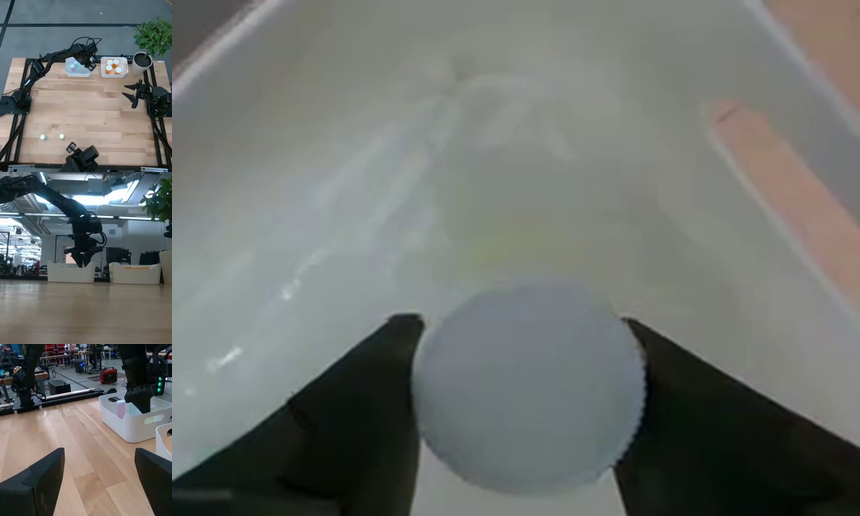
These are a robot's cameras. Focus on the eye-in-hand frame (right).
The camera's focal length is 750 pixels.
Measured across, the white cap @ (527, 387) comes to 2.6 centimeters.
